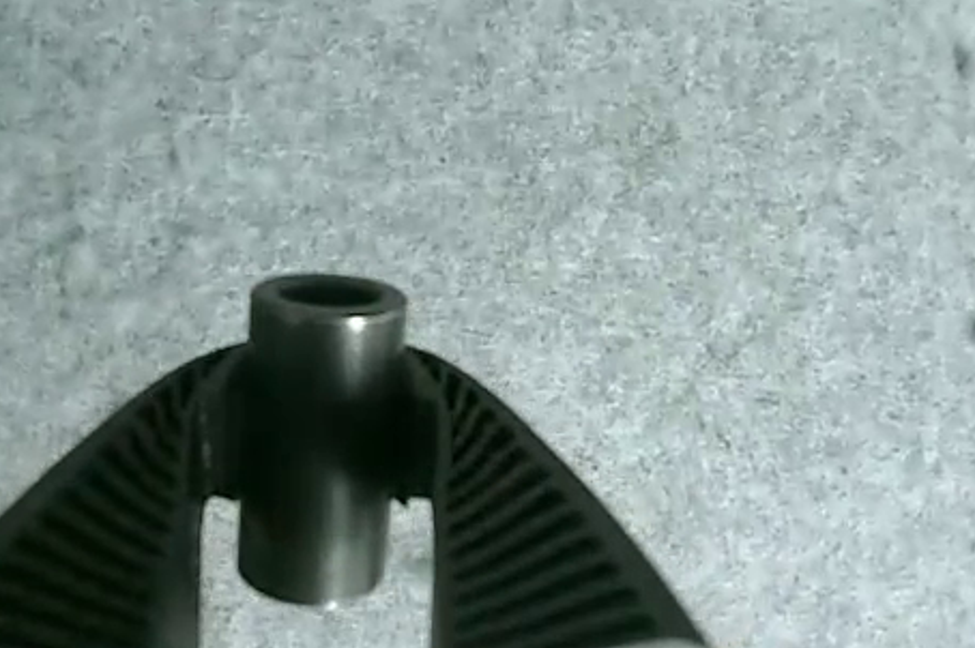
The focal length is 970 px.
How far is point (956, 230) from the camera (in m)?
0.30
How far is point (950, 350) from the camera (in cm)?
29.8
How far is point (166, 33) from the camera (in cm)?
23.8
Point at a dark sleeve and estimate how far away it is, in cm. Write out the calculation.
Location: (318, 438)
Opposite edges: (314, 604), (325, 276)
Span in pixels = √((325 − 314)² + (604 − 276)²) = 328 px
Actual span ≈ 4.1 cm
Depth = focal length × actual span ÷ span in pixels = 970 × 4.1 ÷ 328 = 12.1 cm
